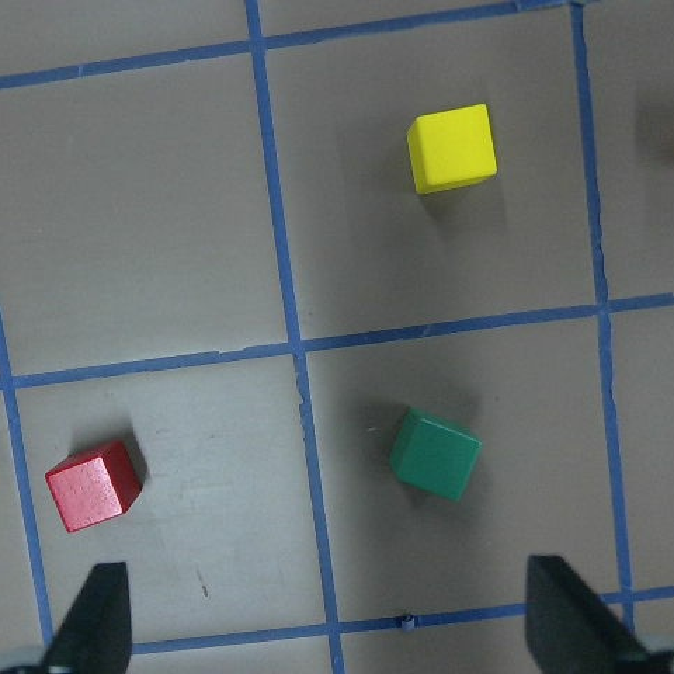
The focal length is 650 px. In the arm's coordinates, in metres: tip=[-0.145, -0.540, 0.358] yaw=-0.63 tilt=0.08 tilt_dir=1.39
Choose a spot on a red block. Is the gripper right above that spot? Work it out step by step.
Red block: at (94, 485)
Going straight down, the gripper lands at: (306, 390)
Error right in the picture ≈ -0.160 m
Error up in the picture ≈ -0.062 m
Picture right, in the arm's axes = (cos(yaw), sin(yaw)) = (cos(-0.63), sin(-0.63)) = (0.808, -0.589)
Picture up, in the arm's axes = (-sin(yaw), cos(yaw)) = (0.589, 0.808)
Move = error right × picture right + error up × picture up = -0.160 × (0.808, -0.589) + (-0.062) × (0.589, 0.808) = (-0.166, 0.044) m
New position = tip + move = (-0.145, -0.540) + (-0.166, 0.044) = (-0.311, -0.496) m
Distance to move = √((-0.166)² + 0.044²) = 0.172 m
Lined up (within 0.02 m)? 0.172 ≥ 0.02, so no
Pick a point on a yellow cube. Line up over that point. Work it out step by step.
Yellow cube: at (451, 141)
Going straight down, the gripper lands at: (306, 390)
Error right in the picture ≈ 0.104 m
Error up in the picture ≈ 0.180 m
Picture right, in the arm's axes = (cos(yaw), sin(yaw)) = (cos(-0.63), sin(-0.63)) = (0.808, -0.589)
Picture up, in the arm's axes = (-sin(yaw), cos(yaw)) = (0.589, 0.808)
Move = error right × picture right + error up × picture up = 0.104 × (0.808, -0.589) + 0.180 × (0.589, 0.808) = (0.190, 0.084) m
New position = tip + move = (-0.145, -0.540) + (0.190, 0.084) = (0.045, -0.456) m
Distance to move = √(0.190² + 0.084²) = 0.208 m
Lined up before moving (within 0.02 m)? 0.208 ≥ 0.02, so no
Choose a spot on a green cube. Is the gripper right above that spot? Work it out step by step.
Green cube: at (434, 455)
Going straight down, the gripper lands at: (306, 390)
Error right in the picture ≈ 0.091 m
Error up in the picture ≈ -0.043 m
Picture right, in the arm's axes = (cos(yaw), sin(yaw)) = (cos(-0.63), sin(-0.63)) = (0.808, -0.589)
Picture up, in the arm's axes = (-sin(yaw), cos(yaw)) = (0.589, 0.808)
Move = error right × picture right + error up × picture up = 0.091 × (0.808, -0.589) + (-0.043) × (0.589, 0.808) = (0.048, -0.088) m
New position = tip + move = (-0.145, -0.540) + (0.048, -0.088) = (-0.097, -0.628) m
Distance to move = √(0.048² + (-0.088)²) = 0.100 m
Lined up (within 0.02 m)? 0.100 ≥ 0.02, so no
